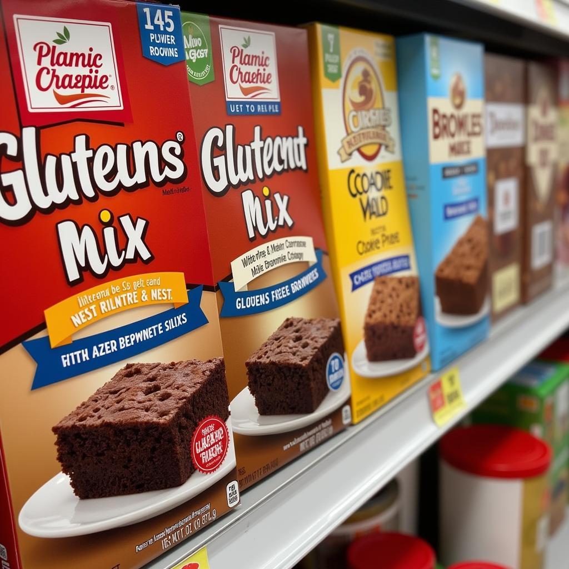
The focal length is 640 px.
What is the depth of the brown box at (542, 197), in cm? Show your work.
Edges: (543, 64), (537, 295)
Actual span ≈ 20.3 cm
Span in the image = √((543 - 537)² + (295 - 64)²) = 231 px
Depth = focal length × actual span / span in the image = 640 × 20.3 / 231 = 56.2 cm
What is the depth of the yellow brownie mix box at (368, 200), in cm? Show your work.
Edges: (346, 27), (386, 403)
Actual span ≈ 21.1 cm
Span in the image = √((386 - 346)² + (403 - 27)²) = 378 px
Depth = focal length × actual span / span in the image = 640 × 21.1 / 378 = 35.7 cm
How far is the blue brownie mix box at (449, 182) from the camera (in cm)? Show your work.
Edges: (438, 35), (449, 364)
Actual span ≈ 21.2 cm
Span in the image = √((449 - 438)² + (364 - 35)²) = 329 px
Depth = focal length × actual span / span in the image = 640 × 21.2 / 329 = 41.2 cm
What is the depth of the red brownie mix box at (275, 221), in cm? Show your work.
Edges: (239, 20), (293, 461)
Actual span ≈ 20.2 cm
Span in the image = √((293 - 239)² + (461 - 20)²) = 444 px
Depth = focal length × actual span / span in the image = 640 × 20.2 / 444 = 29.1 cm
